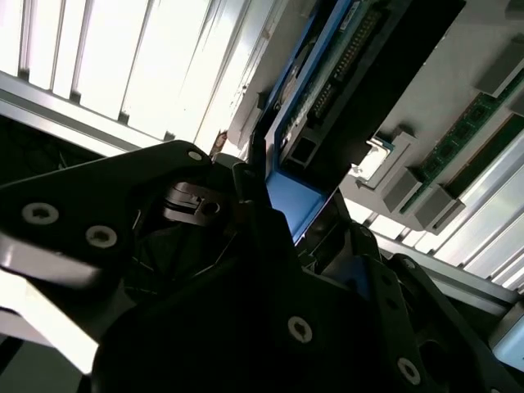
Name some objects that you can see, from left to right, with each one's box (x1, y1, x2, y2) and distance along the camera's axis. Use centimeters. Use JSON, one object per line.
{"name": "green RAM module", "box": [400, 70, 524, 213], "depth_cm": 23.0}
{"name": "green RAM module", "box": [445, 115, 524, 198], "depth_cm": 24.4}

